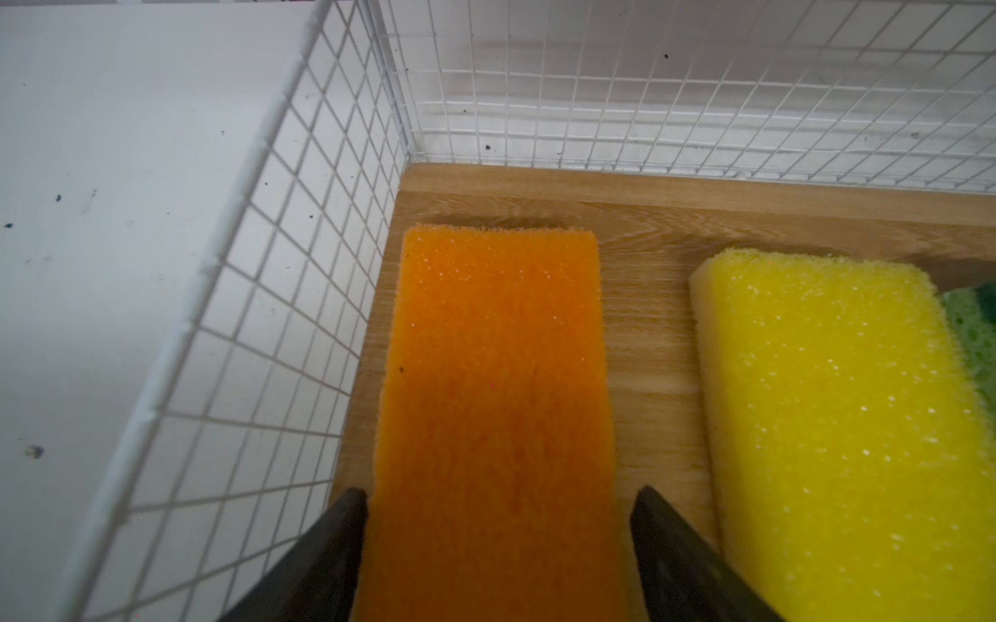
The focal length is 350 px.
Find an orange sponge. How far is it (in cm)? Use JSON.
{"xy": [493, 525], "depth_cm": 8.9}
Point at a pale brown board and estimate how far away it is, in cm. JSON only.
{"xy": [662, 223], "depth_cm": 14.7}
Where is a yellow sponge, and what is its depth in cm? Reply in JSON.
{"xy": [852, 446], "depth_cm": 9.6}
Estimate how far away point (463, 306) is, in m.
0.113
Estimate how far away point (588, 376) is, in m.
0.104
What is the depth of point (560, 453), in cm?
9.5
